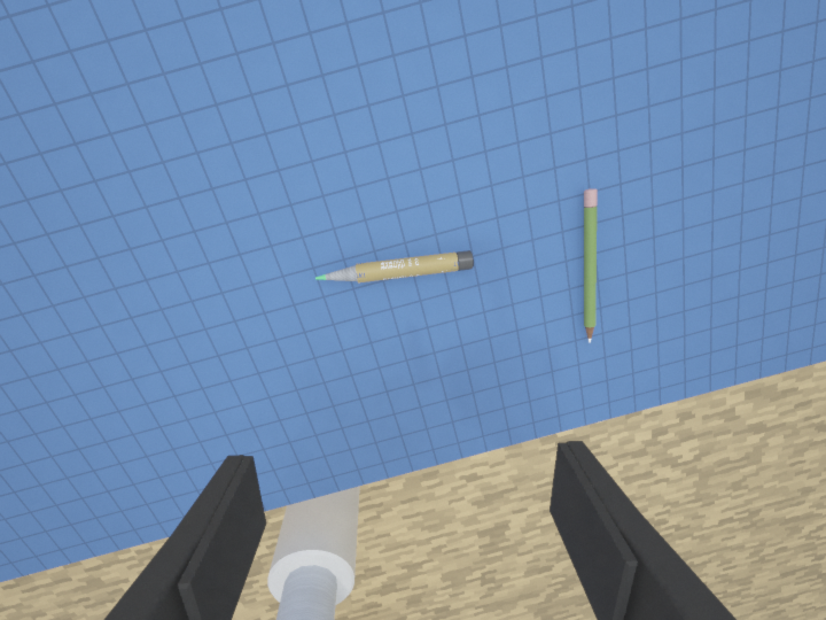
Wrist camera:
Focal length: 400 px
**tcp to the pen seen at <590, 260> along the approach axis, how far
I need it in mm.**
245 millimetres

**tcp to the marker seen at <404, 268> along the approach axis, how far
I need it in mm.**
232 millimetres

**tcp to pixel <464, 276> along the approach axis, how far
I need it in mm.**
250 millimetres

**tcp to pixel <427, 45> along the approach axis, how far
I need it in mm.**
249 millimetres

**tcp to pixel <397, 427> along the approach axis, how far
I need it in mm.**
246 millimetres

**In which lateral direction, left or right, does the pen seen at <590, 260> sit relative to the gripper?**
right

